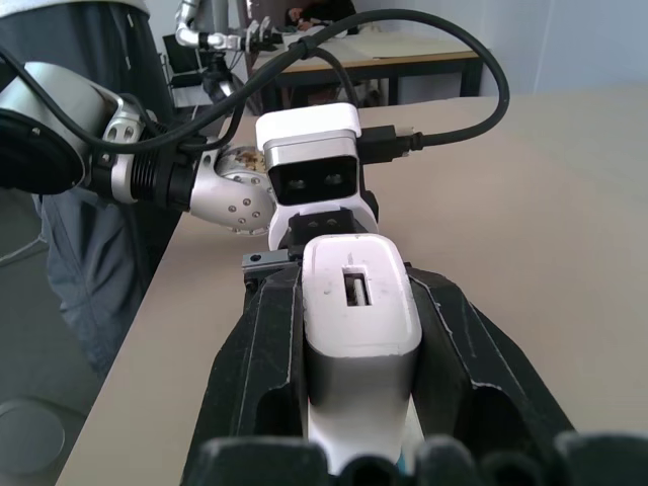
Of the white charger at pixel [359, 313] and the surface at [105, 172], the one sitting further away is the surface at [105, 172].
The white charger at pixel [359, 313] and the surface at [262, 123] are 5.2 inches apart.
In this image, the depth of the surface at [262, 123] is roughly 7.2 inches.
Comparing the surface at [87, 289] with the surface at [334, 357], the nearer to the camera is the surface at [334, 357].
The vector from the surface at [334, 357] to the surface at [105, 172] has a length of 10.3 inches.
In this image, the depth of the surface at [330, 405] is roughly 3.1 inches.
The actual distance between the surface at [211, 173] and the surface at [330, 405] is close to 9.3 inches.
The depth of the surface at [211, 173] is 11.3 inches.
